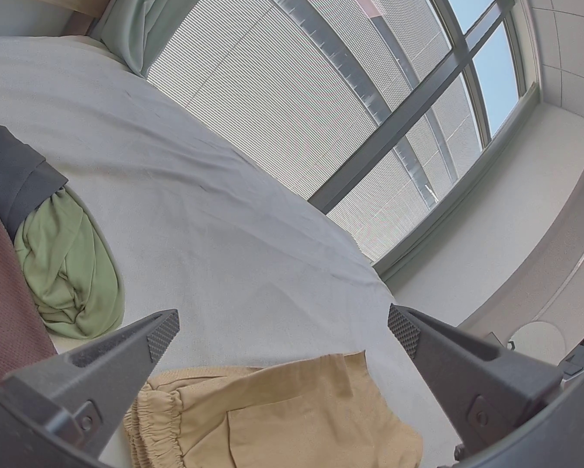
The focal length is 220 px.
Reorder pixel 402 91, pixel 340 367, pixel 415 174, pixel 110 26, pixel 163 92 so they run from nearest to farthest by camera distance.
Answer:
pixel 340 367 < pixel 110 26 < pixel 163 92 < pixel 402 91 < pixel 415 174

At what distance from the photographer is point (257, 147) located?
3.930 ft

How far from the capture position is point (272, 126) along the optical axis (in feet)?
3.758

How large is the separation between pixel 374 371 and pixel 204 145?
2.720ft

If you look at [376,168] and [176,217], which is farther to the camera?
[376,168]

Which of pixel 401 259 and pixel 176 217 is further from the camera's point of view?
pixel 401 259

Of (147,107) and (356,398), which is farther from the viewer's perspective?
(147,107)

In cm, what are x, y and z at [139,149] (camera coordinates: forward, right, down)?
(37.1, -30.8, -16.1)

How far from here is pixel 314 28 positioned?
0.855 metres

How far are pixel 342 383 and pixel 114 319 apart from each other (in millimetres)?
319

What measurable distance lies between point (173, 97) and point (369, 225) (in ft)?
5.398

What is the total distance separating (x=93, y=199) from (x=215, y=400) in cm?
27.5

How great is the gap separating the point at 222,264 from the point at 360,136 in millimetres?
1369

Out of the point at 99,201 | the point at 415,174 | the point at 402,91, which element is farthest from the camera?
the point at 415,174

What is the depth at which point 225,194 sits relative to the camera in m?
0.570

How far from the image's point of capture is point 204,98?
2.979 feet

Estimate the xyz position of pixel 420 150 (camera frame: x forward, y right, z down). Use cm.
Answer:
(151.8, 100.0, -60.8)

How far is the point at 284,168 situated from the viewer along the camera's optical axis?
135.7 cm

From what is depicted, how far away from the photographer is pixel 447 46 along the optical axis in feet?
3.593

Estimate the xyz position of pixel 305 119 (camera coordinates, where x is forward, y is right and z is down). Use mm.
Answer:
(1188, 85, -653)

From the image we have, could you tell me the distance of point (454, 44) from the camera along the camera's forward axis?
108.0 centimetres

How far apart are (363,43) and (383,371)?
1507mm

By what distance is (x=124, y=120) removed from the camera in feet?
1.256
